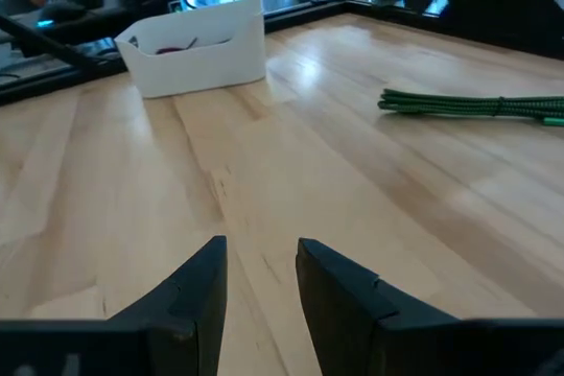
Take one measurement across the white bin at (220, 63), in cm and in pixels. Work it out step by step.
True size ≈ 17.9 cm
Edges: (125, 63), (263, 37)
Size in pixels = √((263 − 125)² + (63 − 37)²) = 140 px
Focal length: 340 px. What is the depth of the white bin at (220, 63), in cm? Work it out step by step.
Depth = focal length × true size ÷ size in pixels = 340 × 17.9 ÷ 140 = 43.5 cm
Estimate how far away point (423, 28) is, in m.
0.51
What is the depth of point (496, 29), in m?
0.41
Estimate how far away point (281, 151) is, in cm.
30.4
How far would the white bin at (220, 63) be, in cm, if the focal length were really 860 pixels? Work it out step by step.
Depth = focal length × true size ÷ size in pixels = 860 × 17.9 ÷ 140 = 110.0 cm
